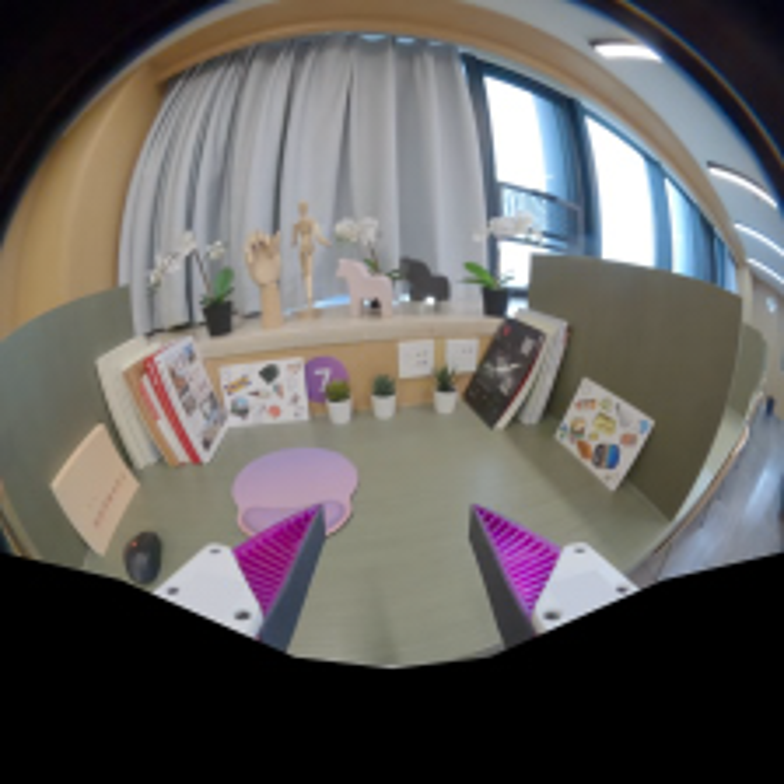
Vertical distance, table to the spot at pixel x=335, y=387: 0.084 meters
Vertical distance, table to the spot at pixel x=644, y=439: 0.108 meters
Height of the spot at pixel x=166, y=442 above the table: 0.061 meters
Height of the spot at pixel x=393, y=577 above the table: 0.000 meters
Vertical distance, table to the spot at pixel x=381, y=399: 0.051 meters
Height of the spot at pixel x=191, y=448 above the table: 0.041 meters
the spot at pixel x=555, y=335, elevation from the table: 0.217 meters
